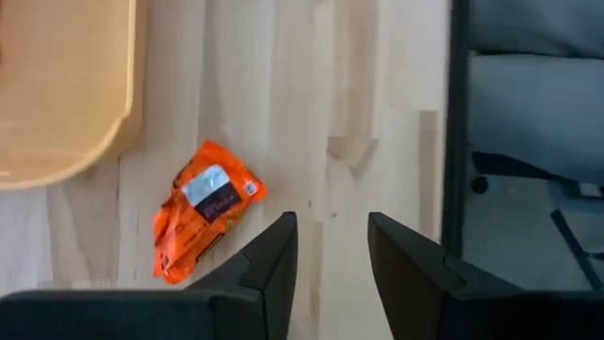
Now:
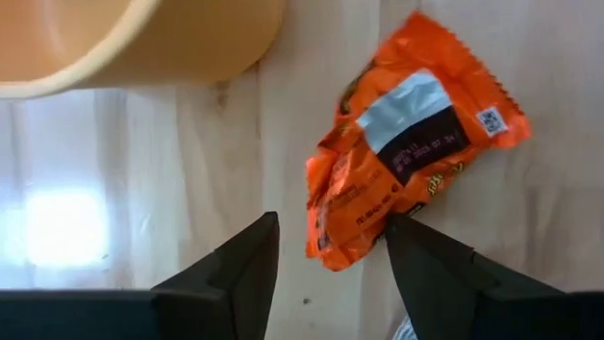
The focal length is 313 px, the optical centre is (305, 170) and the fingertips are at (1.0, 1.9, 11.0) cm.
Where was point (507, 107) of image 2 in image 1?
[257, 182]
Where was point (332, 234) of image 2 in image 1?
[170, 255]
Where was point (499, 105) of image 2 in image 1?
[252, 180]
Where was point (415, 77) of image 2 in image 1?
[212, 168]
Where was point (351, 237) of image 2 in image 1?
[182, 257]
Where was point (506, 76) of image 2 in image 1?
[260, 165]
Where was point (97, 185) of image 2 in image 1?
out of view
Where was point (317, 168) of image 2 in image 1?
[160, 220]
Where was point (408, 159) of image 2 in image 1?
[212, 210]
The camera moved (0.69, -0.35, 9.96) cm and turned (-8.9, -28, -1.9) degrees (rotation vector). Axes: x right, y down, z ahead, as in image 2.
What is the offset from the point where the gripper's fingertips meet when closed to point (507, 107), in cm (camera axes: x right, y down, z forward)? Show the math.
Match in image 1: (257, 182)
Lens distortion: small
With the camera's turn undone = (257, 182) rotated by (8.9, 28, 1.9) degrees = (415, 133)
Shift in x = 415 - 507 = -92 px
Pixels from centre = 415 - 305 = 110 px
Depth = (focal length · move right - pixels from centre · move ahead) / shift = (313 · 0.69 - 110 · 9.96) / (-92) = (215.97 - 1095.6) / (-92) = -879.63 / (-92) = 9.6 cm
Right of the camera = (x - centre x) · depth / focal length = (507 - 305) · 9.6 / 313 = 6.2 cm
Down from the camera = (y - centre y) · depth / focal length = (107 - 170) · 9.6 / 313 = -1.9 cm
Offset = (right, down, depth) - fingertips = (6.2, -1.9, 9.6) - (1.0, 1.9, 11.0) = (5.2, -3.8, -1.4) cm
Is that point where the fingertips would close? no
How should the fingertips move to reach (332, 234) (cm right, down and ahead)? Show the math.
Match in image 1: (170, 255)
Lens distortion: small
With the camera's turn undone = (170, 255) rotated by (8.9, 28, 1.9) degrees = (330, 197)
Shift in y = 197 - 234 = -37 px
Pixels from centre = 197 - 170 = 27 px
Depth = (focal length · move down - pixels from centre · move ahead) / shift = (313 · (-0.35) - 27 · 9.96) / (-37) = (-109.55 - 268.92) / (-37) = -378.47 / (-37) = 10.2 cm
Right of the camera = (x - centre x) · depth / focal length = (332 - 305) · 10.2 / 313 = 0.9 cm
Down from the camera = (y - centre y) · depth / focal length = (234 - 170) · 10.2 / 313 = 2.1 cm
Offset = (right, down, depth) - fingertips = (0.9, 2.1, 10.2) - (1.0, 1.9, 11.0) = (-0.1, 0.2, -0.8) cm
Is that point where the fingertips would close? yes
